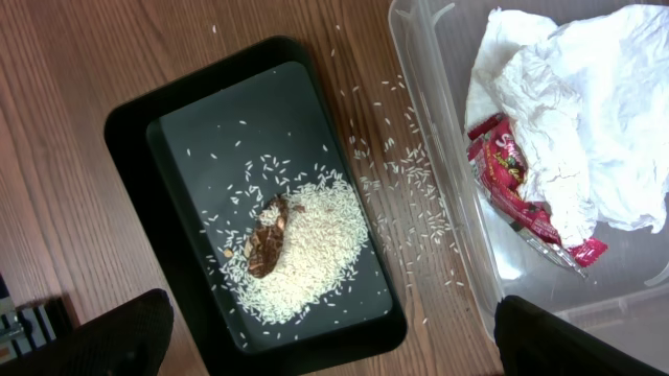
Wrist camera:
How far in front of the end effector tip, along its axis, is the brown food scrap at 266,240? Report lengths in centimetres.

17.4 cm.

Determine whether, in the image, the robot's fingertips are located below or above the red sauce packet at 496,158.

Below.

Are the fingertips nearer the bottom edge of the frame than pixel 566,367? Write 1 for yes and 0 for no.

0.

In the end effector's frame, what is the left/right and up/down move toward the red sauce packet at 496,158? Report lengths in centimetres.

Right by 12.4 cm, down by 2.1 cm.

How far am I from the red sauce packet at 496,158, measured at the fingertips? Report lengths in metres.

0.217 m.

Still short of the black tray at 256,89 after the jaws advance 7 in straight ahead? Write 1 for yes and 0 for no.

1

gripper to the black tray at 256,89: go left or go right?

Left.

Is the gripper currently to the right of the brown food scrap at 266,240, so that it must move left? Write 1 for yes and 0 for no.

1

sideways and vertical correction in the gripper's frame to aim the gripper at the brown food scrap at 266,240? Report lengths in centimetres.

Left by 6.0 cm, down by 9.7 cm.

